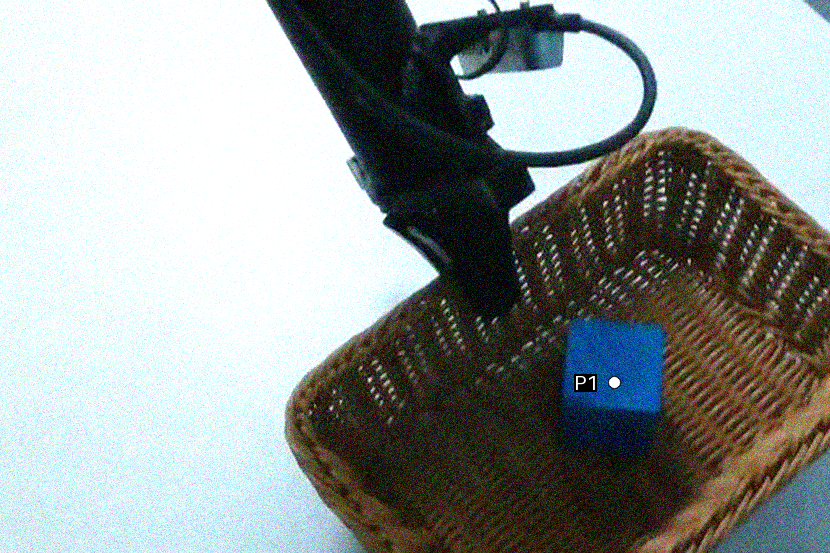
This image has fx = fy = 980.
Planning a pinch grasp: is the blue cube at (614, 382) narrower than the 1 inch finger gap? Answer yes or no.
No

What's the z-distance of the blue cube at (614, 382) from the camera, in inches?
19.8

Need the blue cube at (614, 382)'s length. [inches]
2.8

